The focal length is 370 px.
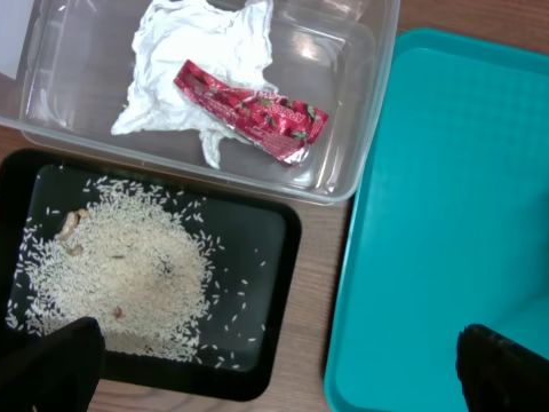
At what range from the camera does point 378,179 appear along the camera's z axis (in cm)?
38.4

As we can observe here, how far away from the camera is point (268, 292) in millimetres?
377

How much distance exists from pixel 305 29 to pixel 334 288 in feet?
0.878

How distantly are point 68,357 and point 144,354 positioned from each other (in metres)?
0.319

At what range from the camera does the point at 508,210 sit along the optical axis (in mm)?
394

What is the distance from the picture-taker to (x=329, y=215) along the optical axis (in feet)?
1.258

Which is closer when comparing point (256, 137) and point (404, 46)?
point (256, 137)

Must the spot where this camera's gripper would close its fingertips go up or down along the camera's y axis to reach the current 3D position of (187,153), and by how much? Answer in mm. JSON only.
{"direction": "up", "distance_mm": 85}

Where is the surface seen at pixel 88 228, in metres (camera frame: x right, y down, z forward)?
(-0.180, 0.022, 0.363)

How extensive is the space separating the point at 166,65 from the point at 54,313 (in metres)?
0.258

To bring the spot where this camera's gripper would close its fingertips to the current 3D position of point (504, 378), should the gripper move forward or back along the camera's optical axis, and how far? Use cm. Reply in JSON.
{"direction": "back", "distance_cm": 2.0}

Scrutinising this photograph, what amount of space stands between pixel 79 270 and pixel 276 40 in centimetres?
29.9

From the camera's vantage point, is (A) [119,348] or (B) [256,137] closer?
(B) [256,137]

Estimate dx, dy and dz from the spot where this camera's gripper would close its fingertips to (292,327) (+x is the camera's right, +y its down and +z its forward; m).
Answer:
(0.017, 0.091, 0.285)

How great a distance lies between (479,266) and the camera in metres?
0.392

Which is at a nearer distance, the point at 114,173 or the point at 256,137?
the point at 256,137

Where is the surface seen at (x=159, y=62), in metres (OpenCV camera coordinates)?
(-0.103, -0.128, 0.334)

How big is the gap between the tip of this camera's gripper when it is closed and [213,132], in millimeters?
276

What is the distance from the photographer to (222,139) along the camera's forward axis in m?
0.364

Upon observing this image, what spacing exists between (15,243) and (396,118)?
0.395 metres

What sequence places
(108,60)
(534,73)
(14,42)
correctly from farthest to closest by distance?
(534,73)
(108,60)
(14,42)

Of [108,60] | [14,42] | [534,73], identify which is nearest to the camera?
[14,42]

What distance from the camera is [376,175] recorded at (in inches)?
15.13

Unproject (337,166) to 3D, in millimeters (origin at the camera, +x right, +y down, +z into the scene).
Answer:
(65, -40, 379)

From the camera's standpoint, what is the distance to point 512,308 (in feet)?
1.295

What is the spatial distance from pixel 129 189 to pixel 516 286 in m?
0.419

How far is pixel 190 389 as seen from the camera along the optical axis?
1.153 feet
